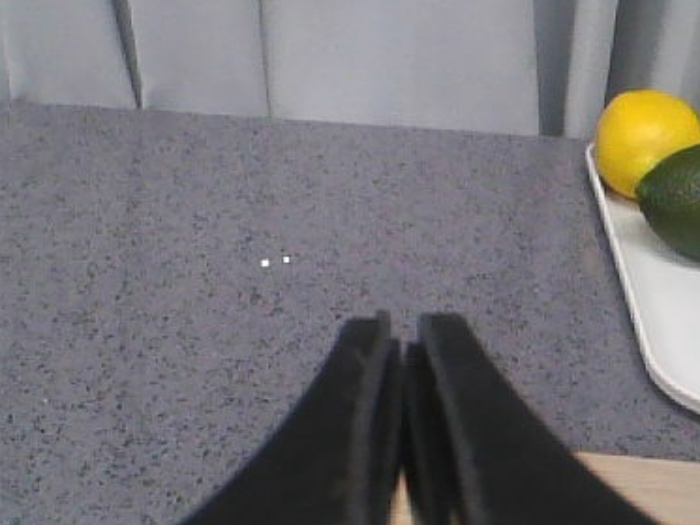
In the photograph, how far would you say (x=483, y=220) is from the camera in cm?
53.5

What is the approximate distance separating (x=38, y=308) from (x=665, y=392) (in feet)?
0.966

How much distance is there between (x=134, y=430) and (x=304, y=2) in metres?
0.325

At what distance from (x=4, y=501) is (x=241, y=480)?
309 mm

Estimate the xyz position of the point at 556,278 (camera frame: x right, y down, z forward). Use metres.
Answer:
(0.110, 0.009, 0.487)

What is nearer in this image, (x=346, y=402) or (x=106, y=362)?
(x=346, y=402)

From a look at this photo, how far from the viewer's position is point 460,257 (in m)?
0.503

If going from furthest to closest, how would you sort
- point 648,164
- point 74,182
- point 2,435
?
1. point 74,182
2. point 648,164
3. point 2,435

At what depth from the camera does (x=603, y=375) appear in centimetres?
42.3

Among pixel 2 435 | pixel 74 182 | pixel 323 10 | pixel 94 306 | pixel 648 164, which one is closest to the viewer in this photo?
pixel 2 435

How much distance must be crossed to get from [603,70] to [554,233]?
0.520 feet

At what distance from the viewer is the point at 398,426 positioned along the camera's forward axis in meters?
0.113

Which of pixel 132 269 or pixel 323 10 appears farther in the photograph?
pixel 323 10

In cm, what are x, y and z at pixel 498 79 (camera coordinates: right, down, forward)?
(10.1, -12.5, 61.7)

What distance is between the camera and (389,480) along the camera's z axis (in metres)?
0.101

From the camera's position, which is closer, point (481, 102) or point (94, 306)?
point (94, 306)

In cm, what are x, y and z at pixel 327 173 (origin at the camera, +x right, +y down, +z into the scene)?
(-1.4, -5.6, 57.8)

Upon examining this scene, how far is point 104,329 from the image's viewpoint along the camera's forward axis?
445mm

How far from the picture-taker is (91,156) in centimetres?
58.6

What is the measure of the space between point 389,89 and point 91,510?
0.366 metres

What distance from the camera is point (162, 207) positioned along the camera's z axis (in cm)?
53.9

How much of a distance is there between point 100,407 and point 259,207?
177 mm

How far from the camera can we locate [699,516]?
337 mm
